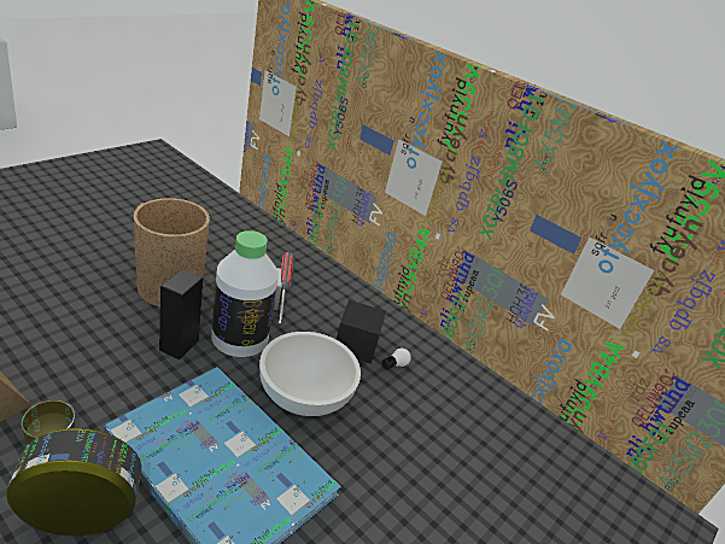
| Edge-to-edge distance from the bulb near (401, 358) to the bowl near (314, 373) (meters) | 0.050 m |
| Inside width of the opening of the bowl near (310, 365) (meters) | 0.089 m |
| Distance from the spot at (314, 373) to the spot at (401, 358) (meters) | 0.098 m |
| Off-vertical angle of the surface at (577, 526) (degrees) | 90 deg |
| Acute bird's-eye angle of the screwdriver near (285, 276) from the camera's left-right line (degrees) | 88 deg |
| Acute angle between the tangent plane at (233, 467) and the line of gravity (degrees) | 90 deg |
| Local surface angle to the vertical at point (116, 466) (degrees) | 46 deg |
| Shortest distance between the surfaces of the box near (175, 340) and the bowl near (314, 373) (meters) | 0.080 m |
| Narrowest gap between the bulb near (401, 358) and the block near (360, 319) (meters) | 0.010 m |
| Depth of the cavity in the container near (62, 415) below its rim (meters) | 0.014 m |
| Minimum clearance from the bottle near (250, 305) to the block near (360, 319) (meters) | 0.072 m |
